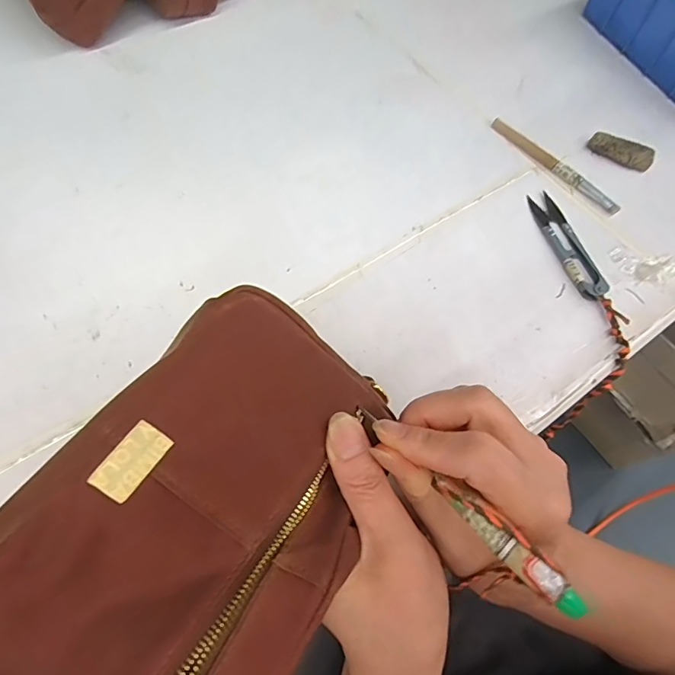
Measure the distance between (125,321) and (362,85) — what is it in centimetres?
30.3

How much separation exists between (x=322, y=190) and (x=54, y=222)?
0.20m

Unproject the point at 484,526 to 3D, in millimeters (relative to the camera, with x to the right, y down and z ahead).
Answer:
(58, 75, 184)

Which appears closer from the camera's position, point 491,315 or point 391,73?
point 491,315

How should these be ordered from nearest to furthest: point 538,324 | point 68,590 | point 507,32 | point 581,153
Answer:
point 68,590 < point 538,324 < point 581,153 < point 507,32

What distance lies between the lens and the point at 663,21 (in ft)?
1.43

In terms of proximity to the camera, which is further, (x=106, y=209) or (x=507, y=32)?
(x=507, y=32)

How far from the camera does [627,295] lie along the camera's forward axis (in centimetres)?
33.5

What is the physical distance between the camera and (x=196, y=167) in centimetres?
36.4

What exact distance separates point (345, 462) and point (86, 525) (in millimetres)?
101

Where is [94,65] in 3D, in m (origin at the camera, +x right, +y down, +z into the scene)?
(-0.227, -0.254, 0.432)

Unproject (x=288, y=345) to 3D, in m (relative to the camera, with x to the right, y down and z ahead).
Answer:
(-0.023, 0.004, 0.215)

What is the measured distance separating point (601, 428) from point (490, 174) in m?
0.88

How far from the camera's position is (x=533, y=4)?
1.722 ft

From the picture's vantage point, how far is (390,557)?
190 millimetres

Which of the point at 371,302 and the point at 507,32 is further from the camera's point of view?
the point at 507,32

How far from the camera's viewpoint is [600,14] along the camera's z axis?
49.0 centimetres

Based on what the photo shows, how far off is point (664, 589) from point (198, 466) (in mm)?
267

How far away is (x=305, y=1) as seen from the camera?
499 millimetres

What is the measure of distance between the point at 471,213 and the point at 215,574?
0.31m

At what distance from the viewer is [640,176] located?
38.8cm

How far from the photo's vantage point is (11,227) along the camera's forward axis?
333mm

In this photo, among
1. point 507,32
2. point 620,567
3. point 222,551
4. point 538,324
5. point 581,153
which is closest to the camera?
point 222,551
